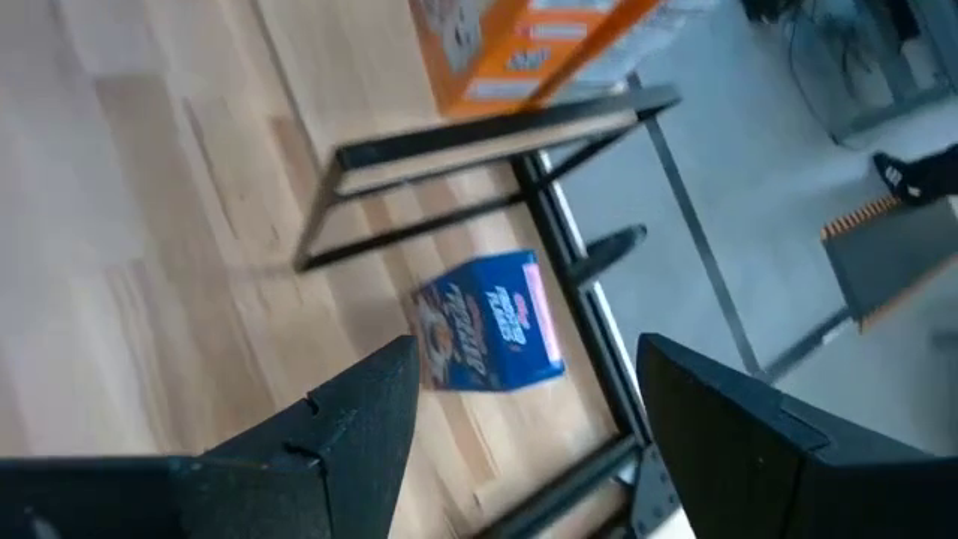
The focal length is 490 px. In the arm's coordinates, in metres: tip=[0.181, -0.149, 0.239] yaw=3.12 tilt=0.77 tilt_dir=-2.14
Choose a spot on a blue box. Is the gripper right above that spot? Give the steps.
Blue box: at (484, 330)
Spot straight below the gripper: (336, 389)
Gap right in the image ≈ 0.056 m
Gap up in the image ≈ 0.029 m
Image right, in the arm's axes = (cos(yaw), sin(yaw)) = (cos(3.12), sin(3.12)) = (-1.000, 0.022)
Image up, in the arm's axes = (-sin(yaw), cos(yaw)) = (-0.022, -1.000)
Move = gap right × image right + gap up × image up = 0.056 × (-1.000, 0.022) + 0.029 × (-0.022, -1.000) = (-0.057, -0.028) m
Target = tip + move = (0.181, -0.149) + (-0.057, -0.028) = (0.124, -0.177) m
Distance to move = √((-0.057)² + (-0.028)²) = 0.064 m
Lined up (within 0.02 m)? 0.064 ≥ 0.02, so no
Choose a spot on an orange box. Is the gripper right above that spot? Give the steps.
Orange box: at (497, 44)
Spot straight below the gripper: (336, 389)
Gap right in the image ≈ 0.013 m
Gap up in the image ≈ 0.121 m
Image right, in the arm's axes = (cos(yaw), sin(yaw)) = (cos(3.12), sin(3.12)) = (-1.000, 0.022)
Image up, in the arm's axes = (-sin(yaw), cos(yaw)) = (-0.022, -1.000)
Move = gap right × image right + gap up × image up = 0.013 × (-1.000, 0.022) + 0.121 × (-0.022, -1.000) = (-0.016, -0.121) m
Target = tip + move = (0.181, -0.149) + (-0.016, -0.121) = (0.165, -0.270) m
Distance to move = √((-0.016)² + (-0.121)²) = 0.122 m
Lined up (within 0.02 m)? 0.122 ≥ 0.02, so no
